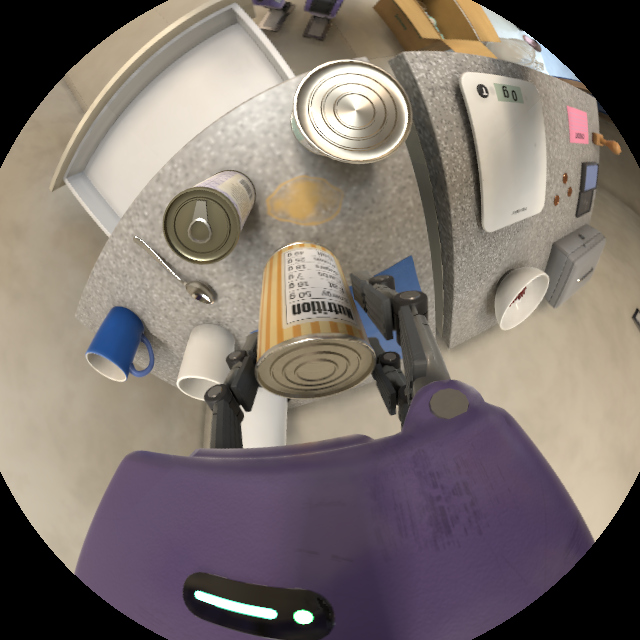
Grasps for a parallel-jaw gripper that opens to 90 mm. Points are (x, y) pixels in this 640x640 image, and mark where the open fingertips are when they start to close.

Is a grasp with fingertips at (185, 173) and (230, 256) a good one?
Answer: Yes

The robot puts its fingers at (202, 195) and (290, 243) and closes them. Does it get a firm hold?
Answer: No

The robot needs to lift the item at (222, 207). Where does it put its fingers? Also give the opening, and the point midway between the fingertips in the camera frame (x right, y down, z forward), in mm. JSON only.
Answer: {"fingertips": [[177, 182], [246, 244]], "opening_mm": 79, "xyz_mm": [-82, -82, 135]}

